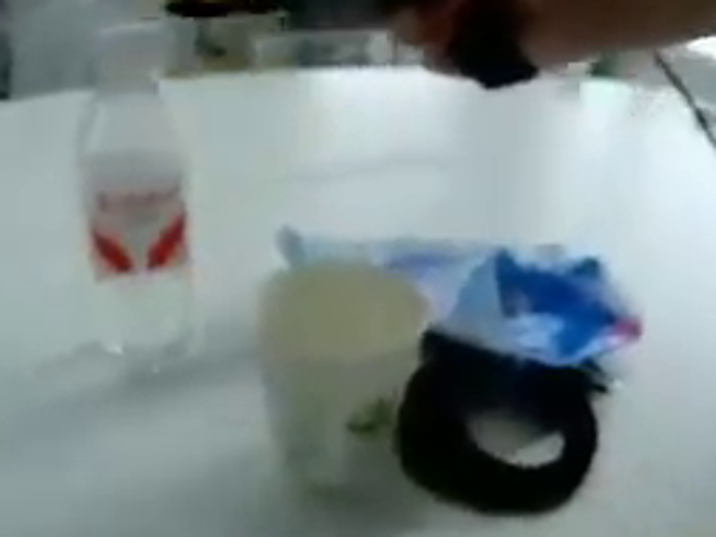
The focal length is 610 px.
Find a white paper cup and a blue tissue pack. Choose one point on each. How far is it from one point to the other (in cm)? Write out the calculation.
White paper cup: pixel (342, 331), depth ≈ 23.7 cm
Blue tissue pack: pixel (549, 305), depth ≈ 33.6 cm
Offset across the image ≈ 12.8 cm
Depth offset = 33.6 - 23.7 = 9.9 cm
Total distance = sqrt(offset across the image^2 + depth offset^2) = sqrt(12.8^2 + 9.9^2) = 16.2 cm
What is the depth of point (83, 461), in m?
0.261
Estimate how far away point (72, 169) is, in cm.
60.1
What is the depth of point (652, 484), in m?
0.259
